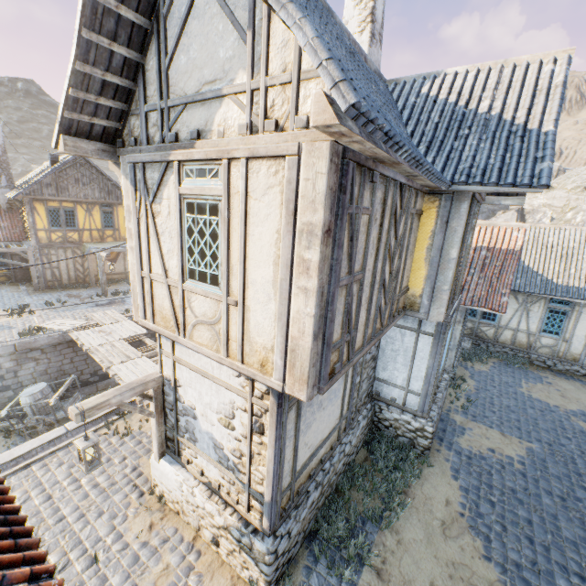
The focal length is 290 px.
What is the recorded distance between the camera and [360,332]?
15.7 feet

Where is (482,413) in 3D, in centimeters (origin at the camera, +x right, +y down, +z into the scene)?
(655, 417, 1016)

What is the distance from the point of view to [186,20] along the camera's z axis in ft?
12.3

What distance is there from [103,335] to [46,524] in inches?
345

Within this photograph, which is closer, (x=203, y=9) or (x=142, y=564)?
(x=203, y=9)

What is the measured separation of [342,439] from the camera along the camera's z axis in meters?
7.16

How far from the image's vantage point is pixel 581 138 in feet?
201

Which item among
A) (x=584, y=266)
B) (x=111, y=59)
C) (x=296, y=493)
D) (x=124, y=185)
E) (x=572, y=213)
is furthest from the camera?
(x=572, y=213)

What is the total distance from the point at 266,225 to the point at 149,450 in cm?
732

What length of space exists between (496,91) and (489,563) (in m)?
9.93

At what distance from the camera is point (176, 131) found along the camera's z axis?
4270 mm

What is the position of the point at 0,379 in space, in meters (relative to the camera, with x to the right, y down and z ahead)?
(-12.46, 3.69, 12.48)

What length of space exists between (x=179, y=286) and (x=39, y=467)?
21.1ft

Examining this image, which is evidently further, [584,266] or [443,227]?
[584,266]

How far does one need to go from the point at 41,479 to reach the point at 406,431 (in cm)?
912

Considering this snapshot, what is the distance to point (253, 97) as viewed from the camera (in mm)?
3426

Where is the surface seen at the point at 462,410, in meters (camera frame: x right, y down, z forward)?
(5.93, 4.11, 10.23)

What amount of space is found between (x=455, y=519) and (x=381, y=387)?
10.8 feet

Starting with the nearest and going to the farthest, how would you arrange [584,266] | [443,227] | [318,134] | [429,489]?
[318,134] < [443,227] < [429,489] < [584,266]

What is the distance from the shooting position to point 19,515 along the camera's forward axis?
307cm

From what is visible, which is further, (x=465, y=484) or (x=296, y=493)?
(x=465, y=484)

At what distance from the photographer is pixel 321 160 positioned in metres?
2.98

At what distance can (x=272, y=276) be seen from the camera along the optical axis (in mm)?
3629
